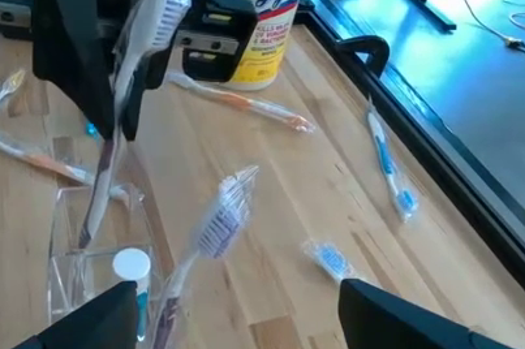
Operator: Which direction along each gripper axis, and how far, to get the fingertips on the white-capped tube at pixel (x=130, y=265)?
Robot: left by 2.2 in, down by 2.2 in, forward by 5.2 in
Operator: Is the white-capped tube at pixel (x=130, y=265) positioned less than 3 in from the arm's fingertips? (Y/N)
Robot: N
